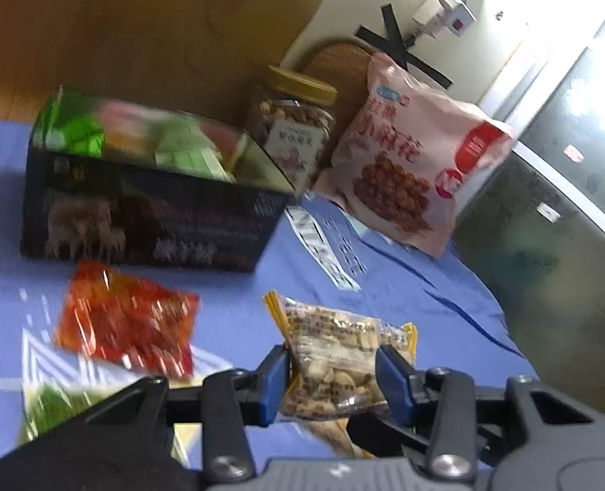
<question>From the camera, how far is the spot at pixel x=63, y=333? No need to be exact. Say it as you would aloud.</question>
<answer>nineteen centimetres</answer>
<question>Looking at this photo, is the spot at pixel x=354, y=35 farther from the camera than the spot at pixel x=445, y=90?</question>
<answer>no</answer>
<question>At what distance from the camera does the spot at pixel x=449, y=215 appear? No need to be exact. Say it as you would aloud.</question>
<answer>fifty-two centimetres</answer>
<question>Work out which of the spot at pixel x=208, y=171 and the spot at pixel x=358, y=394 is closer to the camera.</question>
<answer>the spot at pixel x=358, y=394</answer>
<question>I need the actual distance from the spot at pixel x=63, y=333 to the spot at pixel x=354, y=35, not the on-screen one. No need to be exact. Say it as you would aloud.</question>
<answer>forty-nine centimetres</answer>
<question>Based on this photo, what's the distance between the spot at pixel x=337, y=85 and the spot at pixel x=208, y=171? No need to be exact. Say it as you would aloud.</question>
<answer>twenty-eight centimetres</answer>
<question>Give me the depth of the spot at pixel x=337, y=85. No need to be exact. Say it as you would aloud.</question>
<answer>forty-nine centimetres</answer>
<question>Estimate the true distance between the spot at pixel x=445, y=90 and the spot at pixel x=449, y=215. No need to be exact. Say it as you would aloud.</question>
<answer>twenty-six centimetres</answer>
